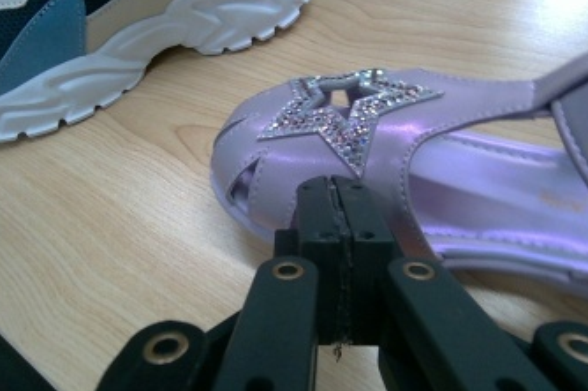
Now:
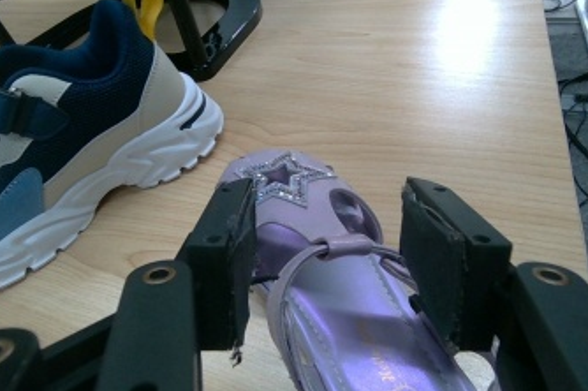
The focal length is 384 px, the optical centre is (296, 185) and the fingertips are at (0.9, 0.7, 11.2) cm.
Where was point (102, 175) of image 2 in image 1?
[159, 24]
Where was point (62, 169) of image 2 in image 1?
[110, 2]
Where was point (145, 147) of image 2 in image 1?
out of view
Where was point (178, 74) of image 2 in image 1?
out of view
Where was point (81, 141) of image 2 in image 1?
out of view
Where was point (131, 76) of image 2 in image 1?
out of view
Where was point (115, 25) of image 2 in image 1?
out of view
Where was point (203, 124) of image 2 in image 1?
out of view
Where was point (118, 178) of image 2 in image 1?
[177, 34]
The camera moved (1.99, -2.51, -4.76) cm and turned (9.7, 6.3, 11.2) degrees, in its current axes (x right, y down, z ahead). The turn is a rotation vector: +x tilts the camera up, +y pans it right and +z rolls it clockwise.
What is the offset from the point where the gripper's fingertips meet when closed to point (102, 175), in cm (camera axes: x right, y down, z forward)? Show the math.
Same point in image 1: (159, 24)
Lens distortion: small
Without the rotation = (159, 24) rotated by (-9.7, -6.3, -11.2) degrees = (95, 123)
Disparity in y = 123 - 175 = -52 px
Pixels from centre = 123 - 185 = -62 px
Depth = (focal length * move down - pixels from centre * move ahead) / disparity = (384 * (-2.51) - (-62) * (-4.76)) / (-52) = (-963.84 - 295.12) / (-52) = -1258.96 / (-52) = 24.2 cm
Right of the camera = (x - centre x) * depth / focal length = (102 - 296) * 24.2 / 384 = -12.2 cm
Down from the camera = (y - centre y) * depth / focal length = (175 - 185) * 24.2 / 384 = -0.6 cm
Offset = (right, down, depth) - fingertips = (-12.2, -0.6, 24.2) - (0.9, 0.7, 11.2) = (-13.1, -1.3, 13.0) cm
Would the fingertips close on that exact spot? no
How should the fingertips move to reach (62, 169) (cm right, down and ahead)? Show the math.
Same point in image 1: (110, 2)
Lens distortion: small
Without the rotation = (110, 2) rotated by (-9.7, -6.3, -11.2) degrees = (41, 110)
Disparity in y = 110 - 169 = -59 px
Pixels from centre = 110 - 185 = -75 px
Depth = (focal length * move down - pixels from centre * move ahead) / disparity = (384 * (-2.51) - (-75) * (-4.76)) / (-59) = (-963.84 - 357) / (-59) = -1320.84 / (-59) = 22.4 cm
Right of the camera ~ -13.8 cm
Down from the camera ~ -0.9 cm
Offset = (right, down, depth) - fingertips = (-13.8, -0.9, 22.4) - (0.9, 0.7, 11.2) = (-14.7, -1.6, 11.2) cm
Would the fingertips close on that exact spot? no
